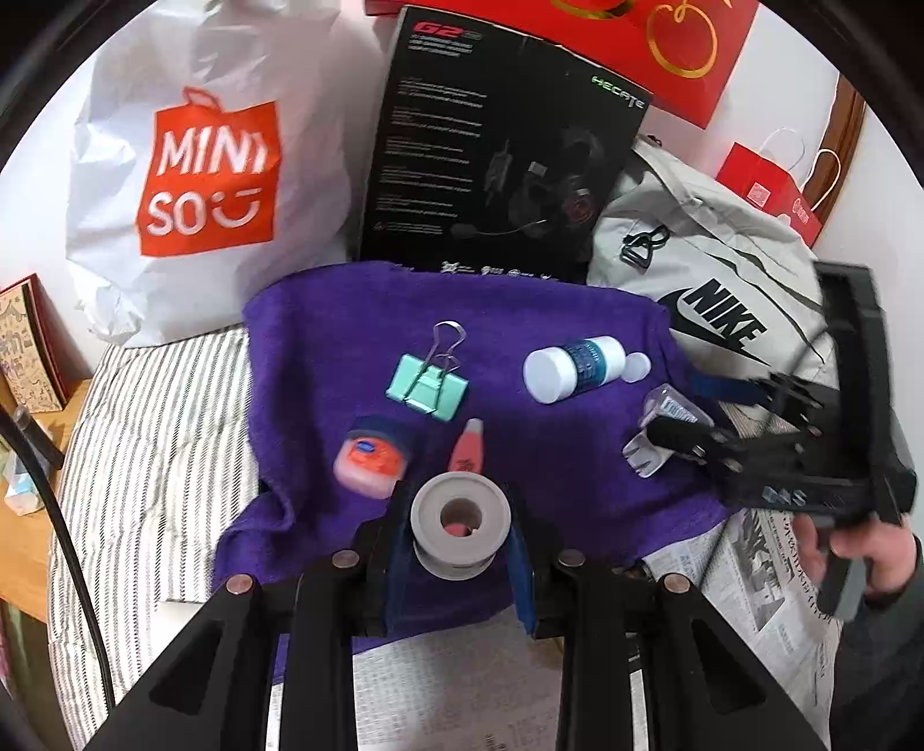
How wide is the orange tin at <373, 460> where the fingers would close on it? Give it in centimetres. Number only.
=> 3.3
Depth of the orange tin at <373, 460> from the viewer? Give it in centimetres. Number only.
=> 16.3
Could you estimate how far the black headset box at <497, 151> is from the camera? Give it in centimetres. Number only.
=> 21.6
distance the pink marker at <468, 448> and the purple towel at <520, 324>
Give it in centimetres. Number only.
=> 13.5
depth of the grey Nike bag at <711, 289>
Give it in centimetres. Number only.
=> 27.0
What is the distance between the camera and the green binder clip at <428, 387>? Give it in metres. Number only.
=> 0.207
